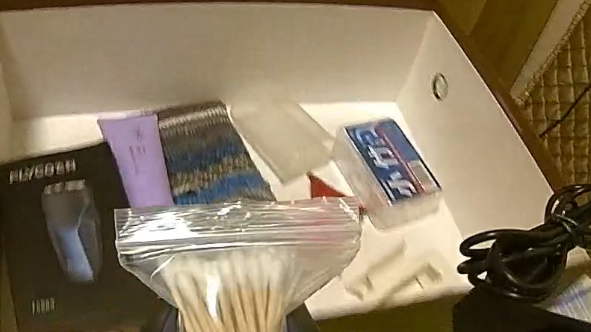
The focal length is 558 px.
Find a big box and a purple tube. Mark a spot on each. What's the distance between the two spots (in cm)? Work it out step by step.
Big box: pixel (204, 41), depth ≈ 40.1 cm
Purple tube: pixel (137, 160), depth ≈ 36.5 cm
Gap in the image plane ≈ 9.9 cm
Depth gap = 40.1 − 36.5 = 3.6 cm
Distance = √(gap in the image plane² + depth gap²) = √(9.9² + 3.6²) = 10.5 cm
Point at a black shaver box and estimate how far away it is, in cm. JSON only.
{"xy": [66, 235], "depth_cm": 31.2}
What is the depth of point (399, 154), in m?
0.413
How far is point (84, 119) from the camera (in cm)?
43.2
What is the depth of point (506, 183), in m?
0.350
